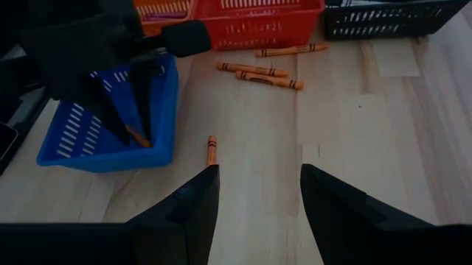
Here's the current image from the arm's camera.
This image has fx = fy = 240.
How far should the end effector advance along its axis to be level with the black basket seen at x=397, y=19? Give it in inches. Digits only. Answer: 7.9
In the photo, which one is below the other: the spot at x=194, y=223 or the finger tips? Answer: The spot at x=194, y=223
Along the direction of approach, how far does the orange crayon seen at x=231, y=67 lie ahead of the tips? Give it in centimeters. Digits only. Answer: 21.4
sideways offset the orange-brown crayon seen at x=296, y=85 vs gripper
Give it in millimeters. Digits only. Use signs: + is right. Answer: 55
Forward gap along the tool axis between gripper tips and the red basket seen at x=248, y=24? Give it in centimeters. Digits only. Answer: 21.3
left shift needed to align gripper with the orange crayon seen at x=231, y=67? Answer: Yes
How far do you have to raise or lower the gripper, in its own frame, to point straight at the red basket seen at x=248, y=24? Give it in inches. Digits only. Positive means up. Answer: 3.0
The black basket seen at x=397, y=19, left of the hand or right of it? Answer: right
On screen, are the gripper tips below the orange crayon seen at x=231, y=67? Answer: Yes
